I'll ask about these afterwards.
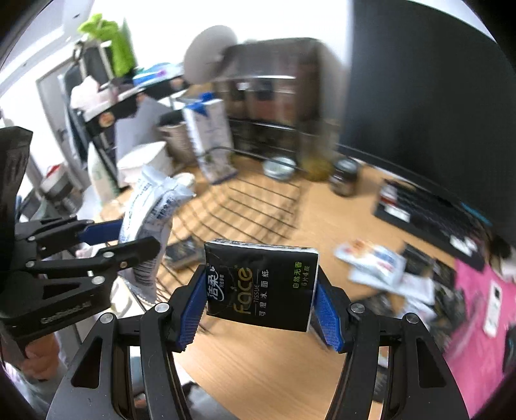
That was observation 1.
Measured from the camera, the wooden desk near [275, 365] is 20.6cm away.
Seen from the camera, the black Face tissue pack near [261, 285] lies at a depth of 9.7cm.
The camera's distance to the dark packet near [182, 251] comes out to 32.1cm.
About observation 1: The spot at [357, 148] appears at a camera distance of 27.9cm.
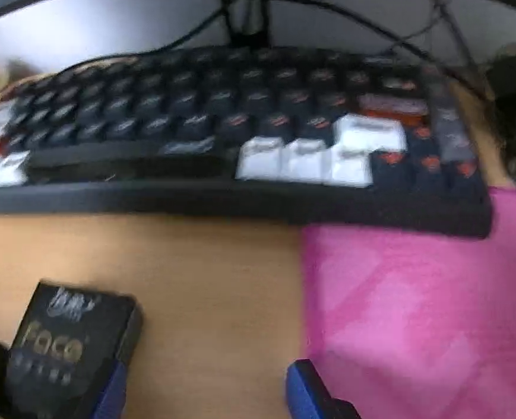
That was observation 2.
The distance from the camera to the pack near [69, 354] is 11.1cm.
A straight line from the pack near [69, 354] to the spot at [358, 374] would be 10.6cm long.
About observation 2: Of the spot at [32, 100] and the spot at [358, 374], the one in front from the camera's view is the spot at [358, 374].
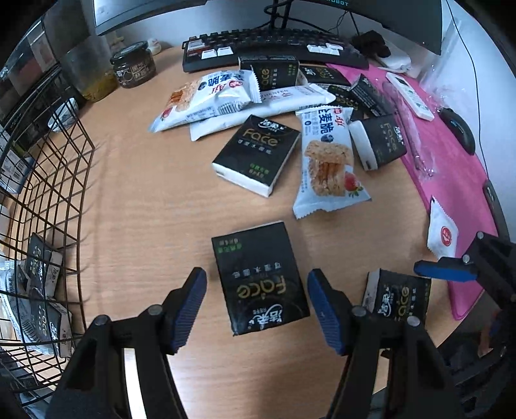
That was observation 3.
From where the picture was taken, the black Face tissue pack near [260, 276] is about 10.9cm away.
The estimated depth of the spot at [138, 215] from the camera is 14.4cm.
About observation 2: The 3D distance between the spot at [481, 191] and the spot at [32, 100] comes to 26.1cm.
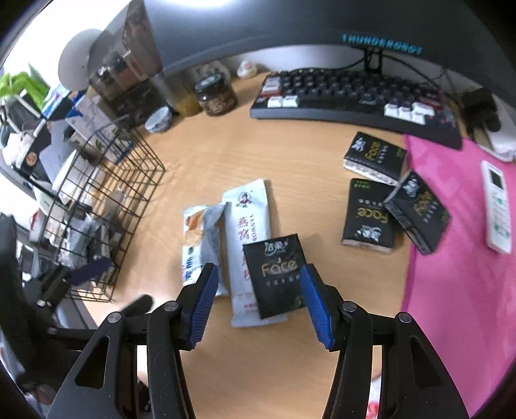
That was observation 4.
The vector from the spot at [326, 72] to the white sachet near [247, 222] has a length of 26.0cm.
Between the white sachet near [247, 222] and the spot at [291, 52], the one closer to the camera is the white sachet near [247, 222].
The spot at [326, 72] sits 23.6cm from the camera.
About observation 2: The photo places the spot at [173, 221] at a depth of 17.0cm.
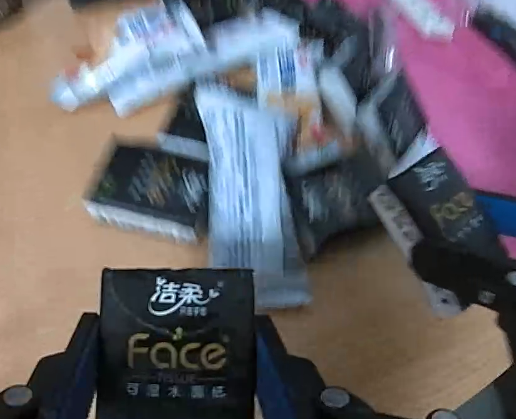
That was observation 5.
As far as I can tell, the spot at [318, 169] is 22.5cm from the camera.
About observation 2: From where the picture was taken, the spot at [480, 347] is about 12.4cm away.
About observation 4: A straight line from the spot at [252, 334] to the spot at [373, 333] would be 12.6cm long.
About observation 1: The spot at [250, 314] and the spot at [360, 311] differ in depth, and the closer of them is the spot at [360, 311].
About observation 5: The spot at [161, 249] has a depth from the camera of 20.7cm.
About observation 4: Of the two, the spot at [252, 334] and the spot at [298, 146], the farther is the spot at [298, 146].
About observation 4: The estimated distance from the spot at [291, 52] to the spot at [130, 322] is 45.3cm.
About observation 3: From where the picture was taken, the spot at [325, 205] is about 12.9cm away.
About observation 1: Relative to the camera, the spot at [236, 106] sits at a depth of 44.3cm.
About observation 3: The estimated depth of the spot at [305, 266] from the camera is 13.4cm.
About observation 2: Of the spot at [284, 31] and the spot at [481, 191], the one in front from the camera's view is the spot at [481, 191].
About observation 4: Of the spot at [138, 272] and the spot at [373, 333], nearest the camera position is the spot at [373, 333].
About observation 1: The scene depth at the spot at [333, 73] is 36.3cm.
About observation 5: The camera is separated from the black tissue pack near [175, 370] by 9.7cm.
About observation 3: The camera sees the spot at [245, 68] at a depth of 15.9cm.
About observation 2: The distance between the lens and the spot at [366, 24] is 23.4cm.
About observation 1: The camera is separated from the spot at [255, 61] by 35.9cm.
